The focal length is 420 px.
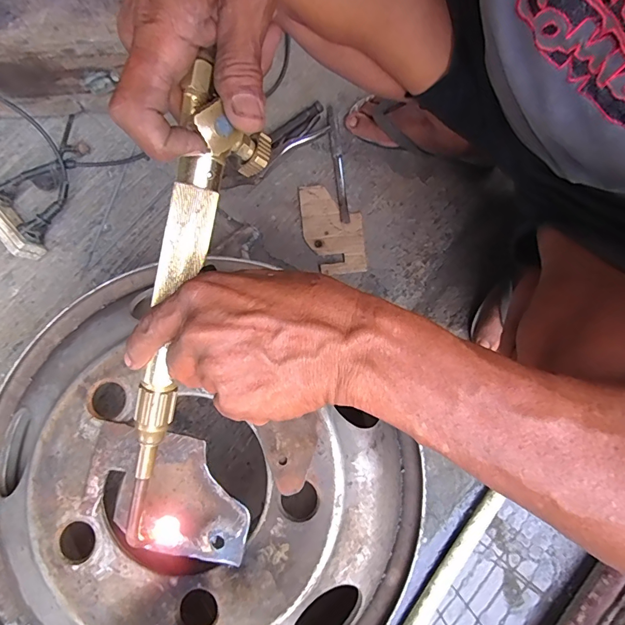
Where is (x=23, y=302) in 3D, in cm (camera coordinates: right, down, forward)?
(-43.5, -1.5, 62.4)

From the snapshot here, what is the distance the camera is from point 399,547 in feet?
1.28

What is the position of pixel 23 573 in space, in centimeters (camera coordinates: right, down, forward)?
(-25.9, 23.4, 37.2)

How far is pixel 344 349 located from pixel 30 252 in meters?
0.60

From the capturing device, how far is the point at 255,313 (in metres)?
0.20

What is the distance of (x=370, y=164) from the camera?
0.67 metres

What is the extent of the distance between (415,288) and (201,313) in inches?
18.82

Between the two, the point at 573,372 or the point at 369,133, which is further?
the point at 369,133

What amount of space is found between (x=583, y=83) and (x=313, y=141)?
1.556 ft

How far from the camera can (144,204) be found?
2.152ft

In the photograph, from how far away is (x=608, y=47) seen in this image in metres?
0.22

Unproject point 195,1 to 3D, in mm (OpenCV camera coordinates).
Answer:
(-55, -145, 194)

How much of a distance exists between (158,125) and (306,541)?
331mm

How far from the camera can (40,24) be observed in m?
0.54

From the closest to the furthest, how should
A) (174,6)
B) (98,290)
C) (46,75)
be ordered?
(174,6) → (98,290) → (46,75)

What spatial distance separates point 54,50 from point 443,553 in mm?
843

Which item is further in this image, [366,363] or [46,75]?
[46,75]

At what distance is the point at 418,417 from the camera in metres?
0.20

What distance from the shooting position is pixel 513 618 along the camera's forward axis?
61.2 centimetres

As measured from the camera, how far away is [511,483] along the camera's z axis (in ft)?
0.62

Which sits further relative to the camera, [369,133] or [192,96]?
[369,133]

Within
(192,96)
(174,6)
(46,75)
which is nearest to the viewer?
(174,6)

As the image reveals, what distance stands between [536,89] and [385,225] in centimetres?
36.5
